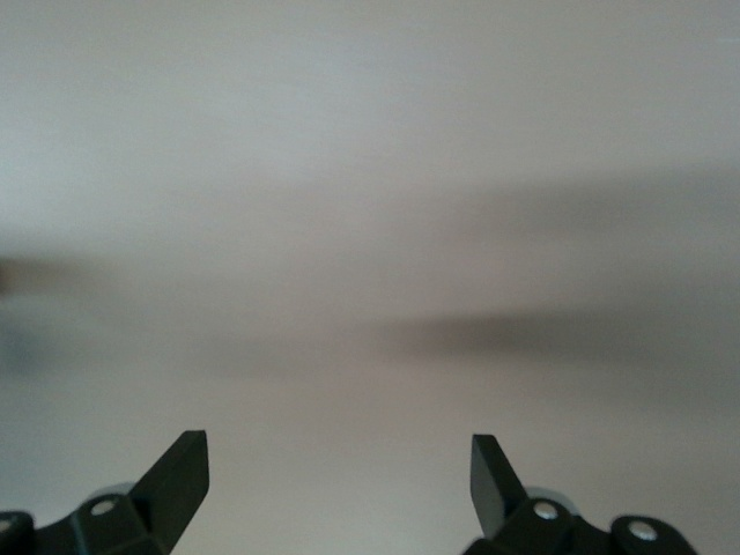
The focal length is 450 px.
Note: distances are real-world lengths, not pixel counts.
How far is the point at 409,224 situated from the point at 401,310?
0.059 m

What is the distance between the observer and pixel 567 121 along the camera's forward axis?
0.253 m

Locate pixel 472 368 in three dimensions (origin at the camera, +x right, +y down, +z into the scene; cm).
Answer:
(6.9, 6.1, 30.9)

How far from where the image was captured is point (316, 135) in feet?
0.915

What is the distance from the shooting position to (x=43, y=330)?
14.23 inches

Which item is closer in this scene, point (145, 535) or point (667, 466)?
point (145, 535)

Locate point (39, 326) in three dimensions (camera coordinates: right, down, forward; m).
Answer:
(-0.271, 0.039, 0.361)

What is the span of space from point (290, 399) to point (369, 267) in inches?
4.88

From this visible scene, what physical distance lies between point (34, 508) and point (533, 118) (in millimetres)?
551

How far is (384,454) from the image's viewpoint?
343mm

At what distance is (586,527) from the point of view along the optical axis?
0.341 ft

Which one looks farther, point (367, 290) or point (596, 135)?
point (367, 290)

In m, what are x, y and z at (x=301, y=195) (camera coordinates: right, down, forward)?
(-0.047, -0.054, 0.292)

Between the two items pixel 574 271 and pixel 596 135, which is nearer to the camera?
pixel 596 135

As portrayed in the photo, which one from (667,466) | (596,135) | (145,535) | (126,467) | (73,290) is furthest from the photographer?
(126,467)

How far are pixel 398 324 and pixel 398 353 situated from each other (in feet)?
0.072

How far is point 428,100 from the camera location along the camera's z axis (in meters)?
0.262

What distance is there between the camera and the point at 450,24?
24.8cm

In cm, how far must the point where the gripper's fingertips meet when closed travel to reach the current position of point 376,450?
19.3

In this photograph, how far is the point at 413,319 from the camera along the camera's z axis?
0.305m

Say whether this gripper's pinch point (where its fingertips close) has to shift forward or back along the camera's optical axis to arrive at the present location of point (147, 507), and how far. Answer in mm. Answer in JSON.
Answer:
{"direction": "back", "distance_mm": 51}

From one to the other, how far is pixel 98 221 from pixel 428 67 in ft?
0.832

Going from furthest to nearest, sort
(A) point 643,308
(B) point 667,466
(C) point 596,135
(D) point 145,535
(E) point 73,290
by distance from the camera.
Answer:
(E) point 73,290
(B) point 667,466
(A) point 643,308
(C) point 596,135
(D) point 145,535

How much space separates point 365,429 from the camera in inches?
13.33

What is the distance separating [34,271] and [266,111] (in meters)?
0.230

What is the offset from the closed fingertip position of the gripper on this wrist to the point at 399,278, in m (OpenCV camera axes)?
(0.028, -0.061, 0.134)

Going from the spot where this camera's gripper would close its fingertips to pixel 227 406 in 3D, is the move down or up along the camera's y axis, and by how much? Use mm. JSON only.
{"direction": "down", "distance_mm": 41}
